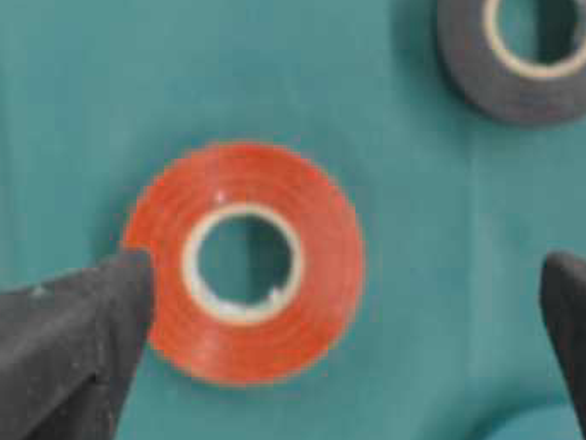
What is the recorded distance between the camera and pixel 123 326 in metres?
0.149

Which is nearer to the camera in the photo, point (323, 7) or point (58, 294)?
point (58, 294)

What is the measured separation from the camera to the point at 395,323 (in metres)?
0.358

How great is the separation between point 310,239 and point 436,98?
6.5cm

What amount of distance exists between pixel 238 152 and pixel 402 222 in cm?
6.0

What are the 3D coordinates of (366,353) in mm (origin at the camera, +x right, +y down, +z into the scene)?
(24, 44, 358)

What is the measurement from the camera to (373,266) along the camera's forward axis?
1.173ft

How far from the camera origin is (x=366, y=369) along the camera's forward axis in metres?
0.358

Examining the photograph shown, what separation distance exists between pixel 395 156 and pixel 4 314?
0.241 metres

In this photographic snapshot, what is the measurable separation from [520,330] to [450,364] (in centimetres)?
2.6

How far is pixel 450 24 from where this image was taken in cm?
33.8

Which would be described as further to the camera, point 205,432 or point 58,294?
point 205,432

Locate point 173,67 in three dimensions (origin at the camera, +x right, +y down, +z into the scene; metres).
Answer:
(-0.039, -0.050, 0.355)

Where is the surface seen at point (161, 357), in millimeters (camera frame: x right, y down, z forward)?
(-43, 45, 357)

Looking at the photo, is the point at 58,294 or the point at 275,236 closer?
the point at 58,294

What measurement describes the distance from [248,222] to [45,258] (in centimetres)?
6.7

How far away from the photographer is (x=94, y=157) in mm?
356

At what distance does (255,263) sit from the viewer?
14.06 inches

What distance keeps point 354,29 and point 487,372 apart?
0.122 metres

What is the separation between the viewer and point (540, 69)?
0.338m

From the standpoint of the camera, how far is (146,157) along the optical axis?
35.6 cm
